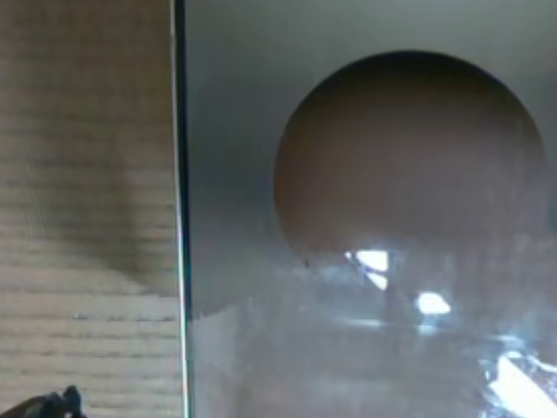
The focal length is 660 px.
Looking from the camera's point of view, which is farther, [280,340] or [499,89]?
[280,340]

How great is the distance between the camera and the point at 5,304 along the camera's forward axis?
13.6cm

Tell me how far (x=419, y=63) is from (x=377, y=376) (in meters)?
0.059

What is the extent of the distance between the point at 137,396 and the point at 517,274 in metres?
0.080

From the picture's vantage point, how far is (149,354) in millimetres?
136

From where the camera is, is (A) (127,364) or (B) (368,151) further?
(A) (127,364)

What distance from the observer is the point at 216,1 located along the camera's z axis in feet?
0.356

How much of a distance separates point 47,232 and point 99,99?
0.028m

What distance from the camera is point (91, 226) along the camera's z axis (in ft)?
0.417

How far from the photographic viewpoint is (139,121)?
11.8 cm

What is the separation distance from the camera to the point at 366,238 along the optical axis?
11.6 centimetres

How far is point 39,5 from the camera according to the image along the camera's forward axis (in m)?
0.114

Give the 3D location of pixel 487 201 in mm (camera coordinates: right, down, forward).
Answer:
(36, -1, 110)

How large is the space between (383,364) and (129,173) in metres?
0.058

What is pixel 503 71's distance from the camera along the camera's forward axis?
0.338 feet

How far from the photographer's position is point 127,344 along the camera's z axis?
5.33 inches

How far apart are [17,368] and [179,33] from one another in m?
0.075

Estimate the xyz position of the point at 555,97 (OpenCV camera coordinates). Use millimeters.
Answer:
(46, -19, 103)

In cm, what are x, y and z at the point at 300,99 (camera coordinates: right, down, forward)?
(0.4, -1.8, 11.2)
